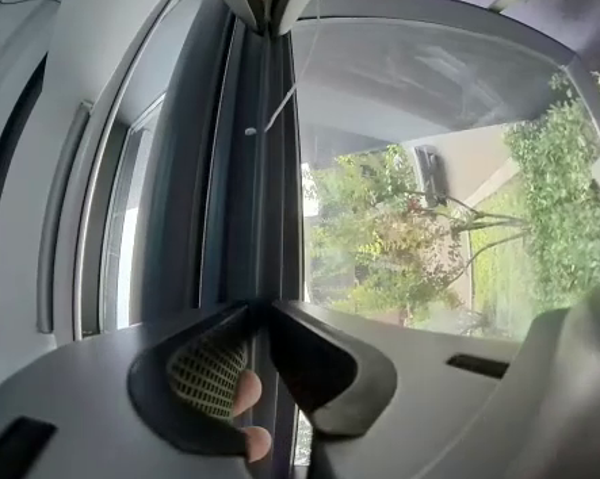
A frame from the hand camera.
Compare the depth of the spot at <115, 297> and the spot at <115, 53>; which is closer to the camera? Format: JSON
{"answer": "spot at <115, 53>"}

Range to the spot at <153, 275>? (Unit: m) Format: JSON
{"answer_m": 0.105}

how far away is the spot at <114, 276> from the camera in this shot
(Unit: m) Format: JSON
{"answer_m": 0.466}

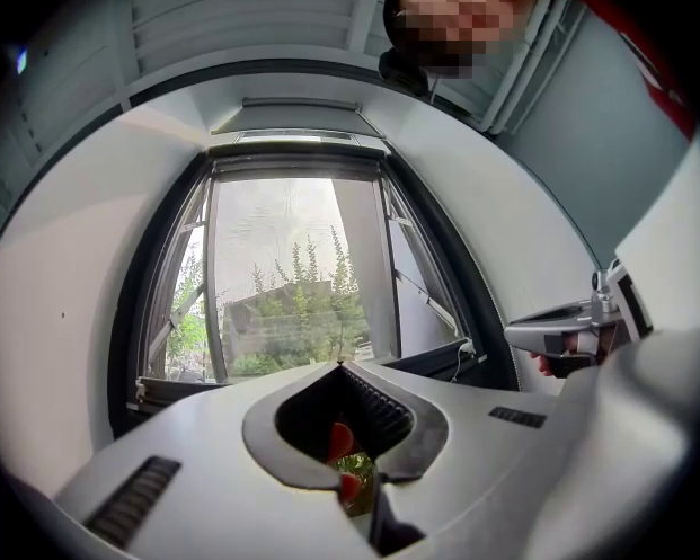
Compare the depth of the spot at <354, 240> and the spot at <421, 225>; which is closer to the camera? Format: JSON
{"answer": "spot at <421, 225>"}

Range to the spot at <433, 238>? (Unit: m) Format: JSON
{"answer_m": 0.434}

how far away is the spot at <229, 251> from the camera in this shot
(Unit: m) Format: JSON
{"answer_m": 0.516}

